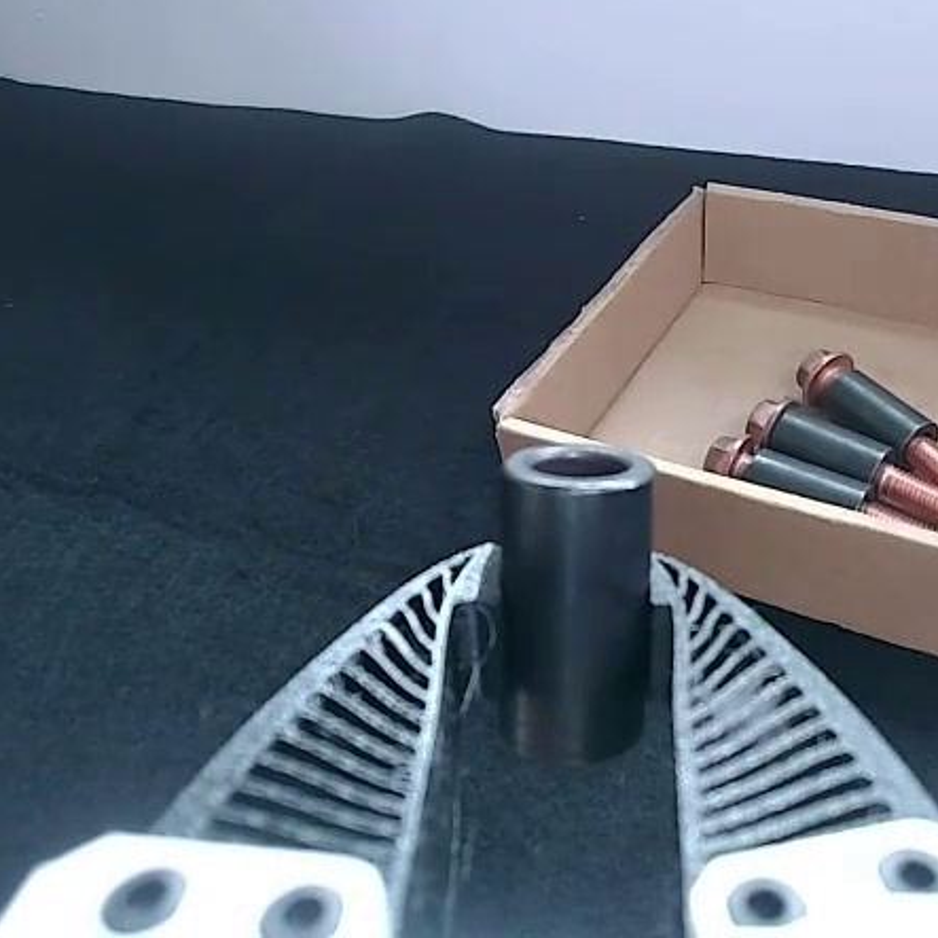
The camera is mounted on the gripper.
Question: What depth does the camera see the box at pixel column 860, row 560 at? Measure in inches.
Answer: 9.8 inches

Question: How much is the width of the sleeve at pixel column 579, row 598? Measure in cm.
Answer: 1.9 centimetres

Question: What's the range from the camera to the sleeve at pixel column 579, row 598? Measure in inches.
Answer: 4.5 inches

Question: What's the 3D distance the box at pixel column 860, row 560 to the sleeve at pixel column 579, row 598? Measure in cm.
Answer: 15.3 centimetres

